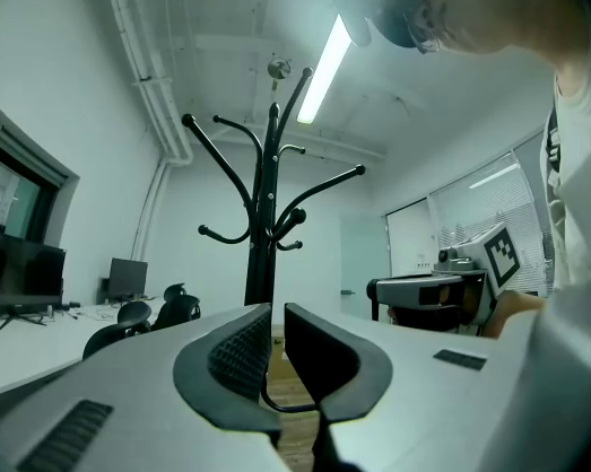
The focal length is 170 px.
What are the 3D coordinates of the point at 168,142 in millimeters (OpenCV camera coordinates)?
(-1702, -1257, 1740)

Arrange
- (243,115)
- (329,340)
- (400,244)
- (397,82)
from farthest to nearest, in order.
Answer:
(400,244) > (243,115) > (397,82) > (329,340)

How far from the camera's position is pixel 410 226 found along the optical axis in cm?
262.2

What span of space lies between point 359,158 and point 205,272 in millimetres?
3485

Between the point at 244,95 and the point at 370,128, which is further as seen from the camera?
the point at 370,128

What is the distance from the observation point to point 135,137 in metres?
1.26

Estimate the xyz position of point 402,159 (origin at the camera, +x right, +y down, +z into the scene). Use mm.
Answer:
(1989, -1344, 2706)

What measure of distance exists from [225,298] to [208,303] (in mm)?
247

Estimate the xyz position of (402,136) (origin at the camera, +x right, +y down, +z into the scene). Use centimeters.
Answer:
(204.9, -180.6, 263.7)

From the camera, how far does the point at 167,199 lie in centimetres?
214.7

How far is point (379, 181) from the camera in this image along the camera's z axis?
129.32 inches

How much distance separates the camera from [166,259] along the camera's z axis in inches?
79.69

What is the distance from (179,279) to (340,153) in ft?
11.61

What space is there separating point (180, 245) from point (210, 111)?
7.313 feet

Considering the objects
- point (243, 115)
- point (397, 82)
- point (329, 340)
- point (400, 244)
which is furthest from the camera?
point (400, 244)

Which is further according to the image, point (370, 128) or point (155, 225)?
point (370, 128)

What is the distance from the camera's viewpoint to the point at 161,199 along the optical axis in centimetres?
205.3

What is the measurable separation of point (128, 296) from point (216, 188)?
6.300 ft

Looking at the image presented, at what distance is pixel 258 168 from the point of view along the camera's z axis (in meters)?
0.36

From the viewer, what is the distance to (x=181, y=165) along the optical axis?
7.172 ft

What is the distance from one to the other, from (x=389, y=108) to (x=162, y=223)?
3.96m

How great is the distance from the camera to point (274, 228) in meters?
0.32
